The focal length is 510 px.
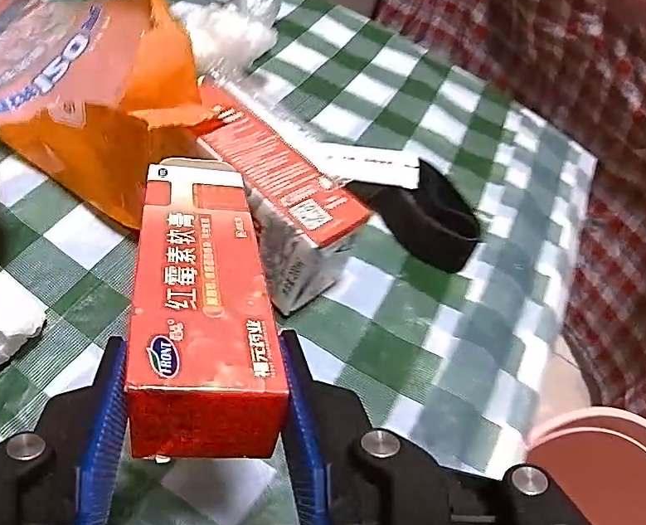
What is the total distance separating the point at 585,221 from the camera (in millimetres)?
638

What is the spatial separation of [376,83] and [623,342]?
1.605 ft

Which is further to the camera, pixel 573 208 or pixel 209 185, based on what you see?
pixel 573 208

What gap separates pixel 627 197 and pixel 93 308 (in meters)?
0.634

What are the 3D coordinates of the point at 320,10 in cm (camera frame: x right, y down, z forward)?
(0.7, -22.8, 42.7)

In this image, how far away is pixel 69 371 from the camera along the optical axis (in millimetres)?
187

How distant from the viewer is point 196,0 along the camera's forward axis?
1.324 feet

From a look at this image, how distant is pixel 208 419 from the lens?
101mm

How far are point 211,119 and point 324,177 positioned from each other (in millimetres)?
60

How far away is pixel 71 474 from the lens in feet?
0.220

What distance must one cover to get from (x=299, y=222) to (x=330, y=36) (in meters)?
0.271

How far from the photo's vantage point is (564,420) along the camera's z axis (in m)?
0.269

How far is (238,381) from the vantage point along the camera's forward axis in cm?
10.0

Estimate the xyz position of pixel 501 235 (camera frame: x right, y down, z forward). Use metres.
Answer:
(0.111, -0.015, 0.300)

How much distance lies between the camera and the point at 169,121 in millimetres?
204

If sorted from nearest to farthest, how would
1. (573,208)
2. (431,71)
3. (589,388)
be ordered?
(573,208) < (431,71) < (589,388)

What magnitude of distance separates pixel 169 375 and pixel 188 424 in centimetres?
1.2

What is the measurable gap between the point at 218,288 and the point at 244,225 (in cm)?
3.2

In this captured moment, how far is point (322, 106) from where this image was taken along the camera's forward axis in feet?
1.120

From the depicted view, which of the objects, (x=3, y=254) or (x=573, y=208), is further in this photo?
(x=573, y=208)

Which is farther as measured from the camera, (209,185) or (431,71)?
(431,71)

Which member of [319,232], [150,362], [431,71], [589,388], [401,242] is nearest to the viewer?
[150,362]

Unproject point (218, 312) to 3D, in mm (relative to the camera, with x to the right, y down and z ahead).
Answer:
(-24, 12, 115)
